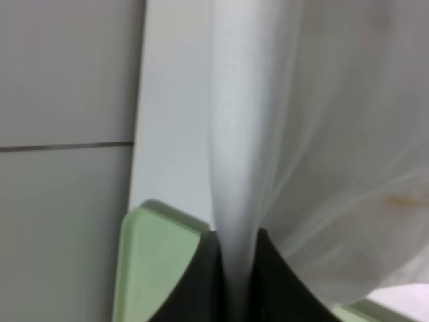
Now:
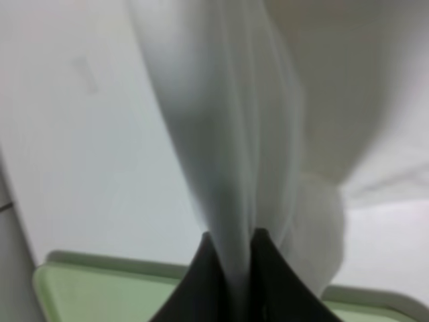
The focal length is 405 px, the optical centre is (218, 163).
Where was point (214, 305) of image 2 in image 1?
on the gripper
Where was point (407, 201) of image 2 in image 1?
out of view
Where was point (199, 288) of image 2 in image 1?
on the gripper
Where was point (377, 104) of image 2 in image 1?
out of view
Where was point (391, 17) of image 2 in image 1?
out of view
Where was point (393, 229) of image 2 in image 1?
out of view
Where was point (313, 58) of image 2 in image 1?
out of view
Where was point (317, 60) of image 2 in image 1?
out of view
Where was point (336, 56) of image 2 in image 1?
out of view
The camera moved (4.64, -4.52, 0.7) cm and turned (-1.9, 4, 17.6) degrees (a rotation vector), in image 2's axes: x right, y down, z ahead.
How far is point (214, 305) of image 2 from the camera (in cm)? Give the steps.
Same point in image 1: it moves with the camera, so can't triangulate
Estimated depth ≈ 8.6 cm
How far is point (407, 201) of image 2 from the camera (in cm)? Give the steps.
Same point in image 1: out of view, so can't triangulate
Estimated depth ≈ 23.6 cm
